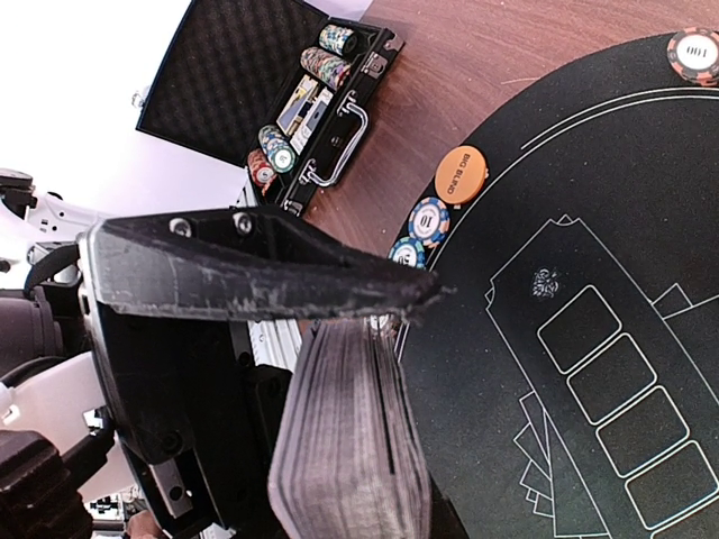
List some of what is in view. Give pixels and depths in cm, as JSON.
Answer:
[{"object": "black mat", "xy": [595, 202], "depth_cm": 19.8}, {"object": "counter", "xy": [483, 67], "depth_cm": 29.1}]

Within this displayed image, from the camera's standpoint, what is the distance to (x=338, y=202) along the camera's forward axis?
0.43m

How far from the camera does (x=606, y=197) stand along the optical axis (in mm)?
193

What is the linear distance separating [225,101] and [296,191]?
0.24 meters

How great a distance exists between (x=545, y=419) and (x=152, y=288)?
21.2cm

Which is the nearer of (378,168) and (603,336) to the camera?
(603,336)

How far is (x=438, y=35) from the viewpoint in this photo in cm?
34.7

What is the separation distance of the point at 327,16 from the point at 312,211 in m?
0.33

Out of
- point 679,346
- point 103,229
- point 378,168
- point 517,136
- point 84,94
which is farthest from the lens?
point 84,94

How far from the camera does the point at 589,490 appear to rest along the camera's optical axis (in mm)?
161

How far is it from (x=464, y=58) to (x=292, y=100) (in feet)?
1.04

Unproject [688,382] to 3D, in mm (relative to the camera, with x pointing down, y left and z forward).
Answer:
(58, -161, 136)

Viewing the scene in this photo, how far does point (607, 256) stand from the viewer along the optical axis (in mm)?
187

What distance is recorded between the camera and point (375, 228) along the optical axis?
14.36 inches

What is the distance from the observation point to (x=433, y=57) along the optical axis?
347mm

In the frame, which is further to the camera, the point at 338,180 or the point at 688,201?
the point at 338,180

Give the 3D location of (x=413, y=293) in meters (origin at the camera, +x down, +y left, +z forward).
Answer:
(0.005, -0.009, 0.070)

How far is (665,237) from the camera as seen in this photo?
0.527ft
